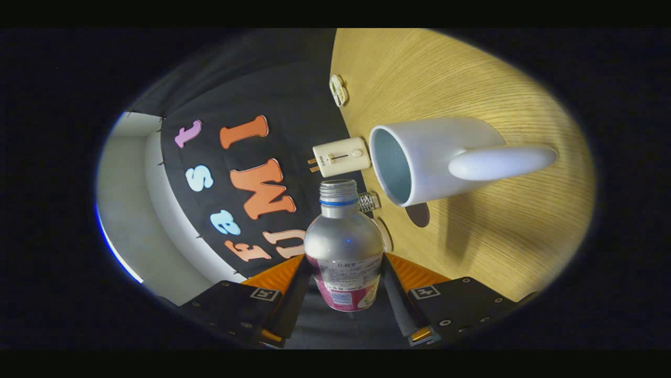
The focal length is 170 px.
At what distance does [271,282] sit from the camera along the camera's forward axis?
90 millimetres

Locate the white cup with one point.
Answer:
[424, 157]

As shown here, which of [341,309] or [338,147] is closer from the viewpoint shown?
[341,309]

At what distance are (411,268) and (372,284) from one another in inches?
1.56

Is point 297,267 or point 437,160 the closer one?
point 437,160

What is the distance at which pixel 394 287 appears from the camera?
8.7cm

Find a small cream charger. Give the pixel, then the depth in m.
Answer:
(341, 156), 0.378 m

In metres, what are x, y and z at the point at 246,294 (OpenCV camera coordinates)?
(-0.049, 0.059, 0.066)

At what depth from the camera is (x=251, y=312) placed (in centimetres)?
5.2

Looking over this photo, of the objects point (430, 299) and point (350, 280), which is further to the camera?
point (350, 280)

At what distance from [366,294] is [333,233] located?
0.07 m

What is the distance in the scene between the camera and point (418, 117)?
160mm

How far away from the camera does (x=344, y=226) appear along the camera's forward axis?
0.375 feet

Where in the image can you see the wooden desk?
(498, 236)

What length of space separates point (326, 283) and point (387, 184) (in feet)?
0.33

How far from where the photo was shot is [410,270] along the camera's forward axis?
102 millimetres

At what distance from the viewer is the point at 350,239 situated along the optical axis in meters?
0.11

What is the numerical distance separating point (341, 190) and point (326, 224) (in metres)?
0.03

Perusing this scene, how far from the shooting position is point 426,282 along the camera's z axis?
0.270 feet

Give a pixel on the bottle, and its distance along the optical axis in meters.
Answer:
(343, 252), 0.107 meters

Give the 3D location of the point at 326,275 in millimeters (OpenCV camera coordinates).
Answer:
(-9, 67, 115)

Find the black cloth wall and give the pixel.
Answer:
(272, 89)
